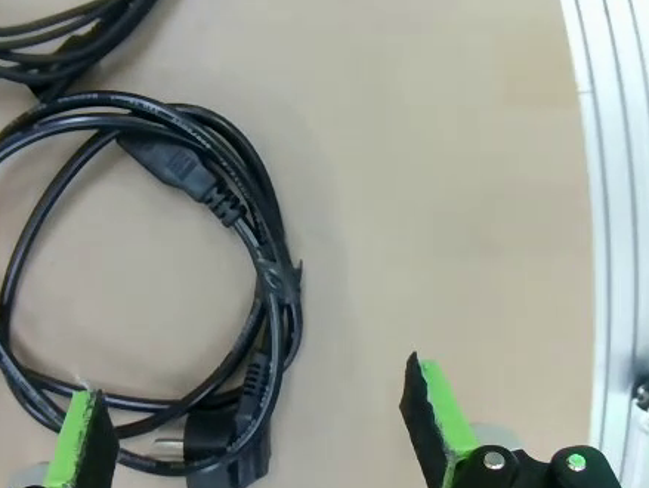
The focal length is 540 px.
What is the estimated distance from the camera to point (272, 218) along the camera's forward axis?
21.1 cm

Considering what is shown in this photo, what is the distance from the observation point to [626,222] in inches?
15.55

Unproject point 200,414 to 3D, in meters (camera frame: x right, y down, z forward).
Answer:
(-0.051, 0.072, 0.213)

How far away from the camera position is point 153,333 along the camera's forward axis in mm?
226

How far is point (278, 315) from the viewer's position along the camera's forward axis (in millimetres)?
212

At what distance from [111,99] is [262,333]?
0.372ft

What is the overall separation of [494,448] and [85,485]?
0.294ft

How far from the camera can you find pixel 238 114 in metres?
0.221

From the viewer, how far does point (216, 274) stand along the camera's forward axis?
0.226 m

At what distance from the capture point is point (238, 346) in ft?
0.717

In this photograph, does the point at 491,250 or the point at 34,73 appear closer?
the point at 34,73

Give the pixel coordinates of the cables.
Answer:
[275,293]

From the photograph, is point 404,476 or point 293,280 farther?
point 404,476

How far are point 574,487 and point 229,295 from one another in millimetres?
168

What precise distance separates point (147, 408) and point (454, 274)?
5.95 inches

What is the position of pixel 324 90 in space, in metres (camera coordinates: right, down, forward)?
(0.001, -0.065, 0.223)

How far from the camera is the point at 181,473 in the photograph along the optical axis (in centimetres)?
19.4

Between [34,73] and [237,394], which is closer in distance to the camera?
[34,73]
